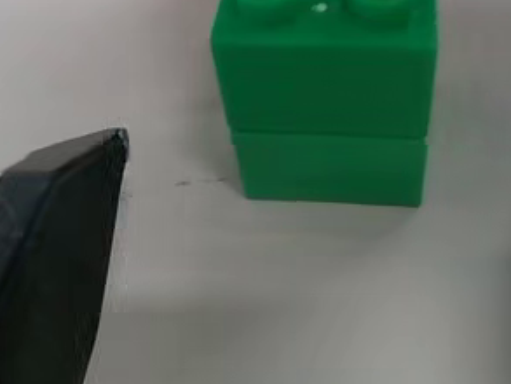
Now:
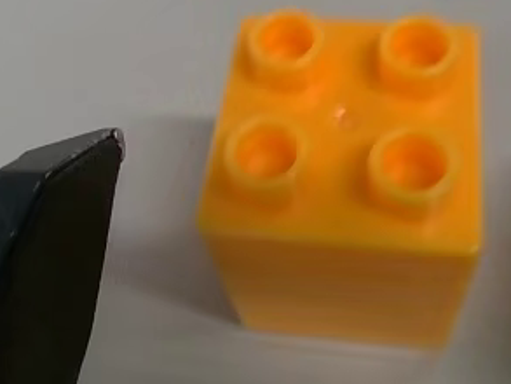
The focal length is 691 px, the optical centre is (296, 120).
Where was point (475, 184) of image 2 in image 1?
moved
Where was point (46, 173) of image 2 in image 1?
on the gripper
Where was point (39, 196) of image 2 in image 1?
on the gripper
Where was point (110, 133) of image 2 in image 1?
on the gripper
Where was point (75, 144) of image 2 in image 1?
on the gripper
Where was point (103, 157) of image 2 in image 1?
on the gripper
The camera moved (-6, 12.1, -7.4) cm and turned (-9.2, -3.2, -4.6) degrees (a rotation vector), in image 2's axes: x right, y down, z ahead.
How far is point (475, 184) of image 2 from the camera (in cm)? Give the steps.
In image 1: it moved, so can't triangulate
Depth by eye ≈ 7.2 cm
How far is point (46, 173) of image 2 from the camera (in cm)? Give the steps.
In image 1: it moves with the camera, so can't triangulate
Depth by eye ≈ 7.7 cm
